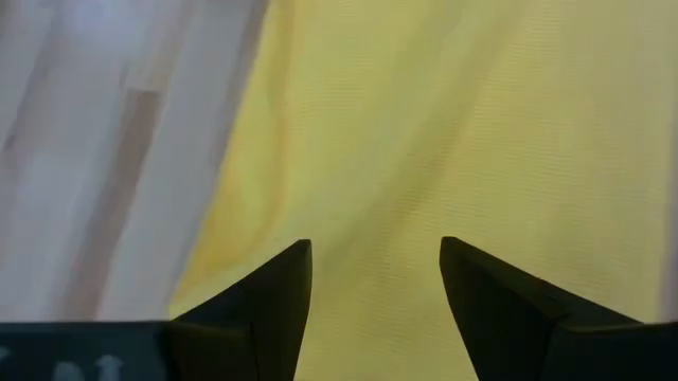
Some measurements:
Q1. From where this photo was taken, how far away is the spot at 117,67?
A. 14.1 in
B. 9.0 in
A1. B

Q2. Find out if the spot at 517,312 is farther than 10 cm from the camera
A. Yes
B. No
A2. B

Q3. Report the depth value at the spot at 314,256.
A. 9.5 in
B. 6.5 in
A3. B

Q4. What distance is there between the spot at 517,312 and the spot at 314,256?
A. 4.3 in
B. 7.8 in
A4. A

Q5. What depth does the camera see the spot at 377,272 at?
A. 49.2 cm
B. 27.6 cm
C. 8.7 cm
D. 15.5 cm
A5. D

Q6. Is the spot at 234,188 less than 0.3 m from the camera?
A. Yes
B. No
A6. A

